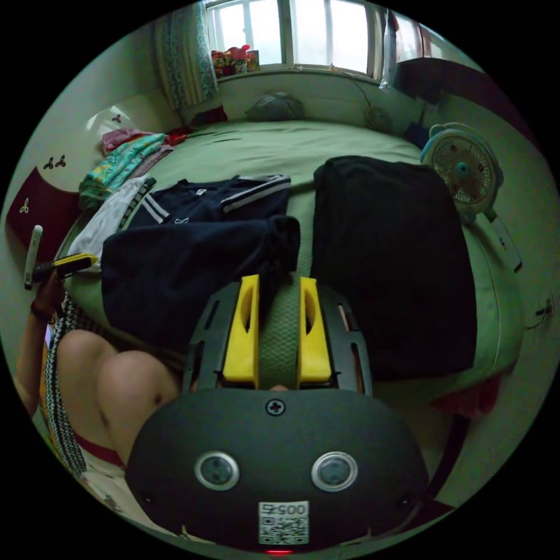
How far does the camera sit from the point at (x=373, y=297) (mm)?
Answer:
The estimated depth of the point at (x=373, y=297) from the camera is 138 mm.
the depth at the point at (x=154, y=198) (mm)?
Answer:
The range from the camera to the point at (x=154, y=198) is 344 mm.
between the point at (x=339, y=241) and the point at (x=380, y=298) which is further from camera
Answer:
Seen from the camera, of the point at (x=339, y=241) and the point at (x=380, y=298) the further one is the point at (x=339, y=241).
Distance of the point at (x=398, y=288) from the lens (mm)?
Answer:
The point at (x=398, y=288) lies at roughly 137 mm from the camera.
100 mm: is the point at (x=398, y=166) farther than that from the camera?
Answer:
yes
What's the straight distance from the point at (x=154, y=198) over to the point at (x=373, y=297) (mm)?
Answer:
The distance of the point at (x=154, y=198) from the point at (x=373, y=297) is about 559 mm.
